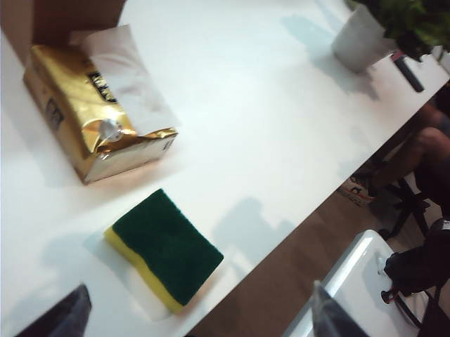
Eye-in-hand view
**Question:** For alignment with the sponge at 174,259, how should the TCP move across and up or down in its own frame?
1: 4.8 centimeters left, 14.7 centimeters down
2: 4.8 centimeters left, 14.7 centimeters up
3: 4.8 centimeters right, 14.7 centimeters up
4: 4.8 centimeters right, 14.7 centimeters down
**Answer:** 1

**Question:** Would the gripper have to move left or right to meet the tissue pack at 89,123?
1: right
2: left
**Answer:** 2

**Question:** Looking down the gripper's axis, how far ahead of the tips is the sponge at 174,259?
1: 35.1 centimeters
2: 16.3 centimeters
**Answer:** 2

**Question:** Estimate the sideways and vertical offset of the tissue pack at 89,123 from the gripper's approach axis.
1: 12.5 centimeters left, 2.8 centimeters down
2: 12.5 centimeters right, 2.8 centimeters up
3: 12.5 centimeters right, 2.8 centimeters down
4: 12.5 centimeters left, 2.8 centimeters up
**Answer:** 1

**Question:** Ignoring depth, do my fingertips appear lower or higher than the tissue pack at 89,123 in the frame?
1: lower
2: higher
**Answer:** 1

